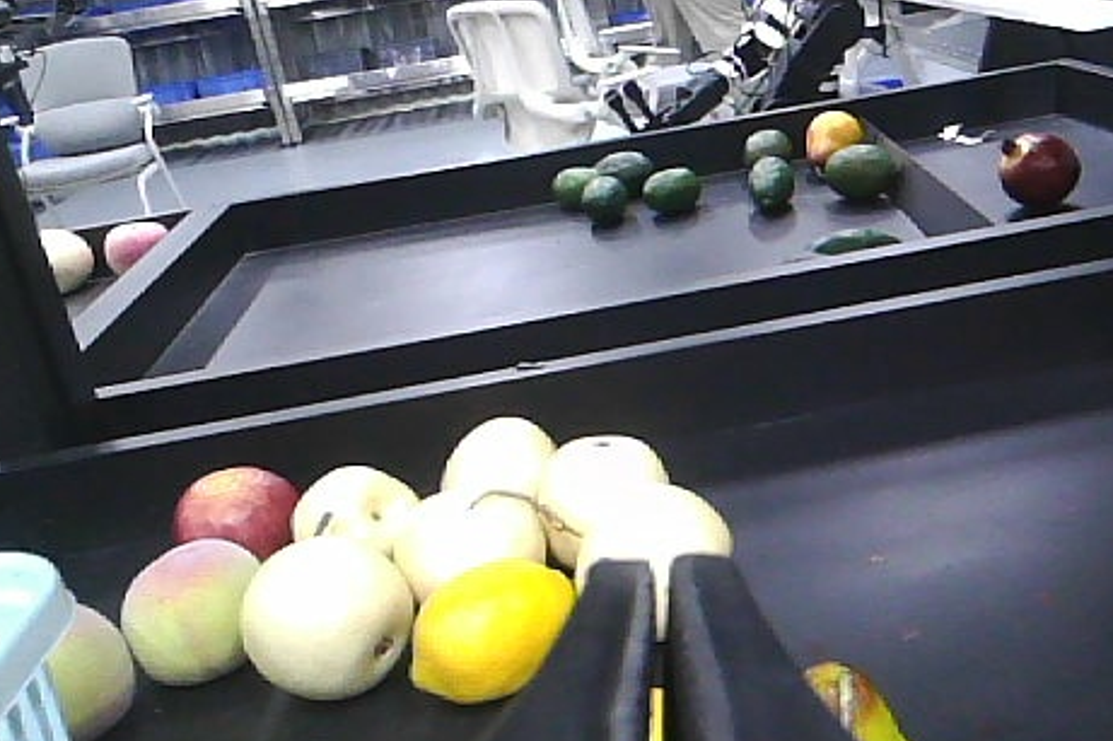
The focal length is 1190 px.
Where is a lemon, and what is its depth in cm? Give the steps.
Pixel: (491, 628)
Edges: (449, 701), (521, 559)
Size in the image = √((521 − 449)² + (701 − 559)²) = 159 px
True size ≈ 7.8 cm
Depth = focal length × true size ÷ size in the image = 1190 × 7.8 ÷ 159 = 58.4 cm
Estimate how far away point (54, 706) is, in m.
0.482
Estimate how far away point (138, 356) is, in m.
1.157
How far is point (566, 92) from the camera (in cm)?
320.3
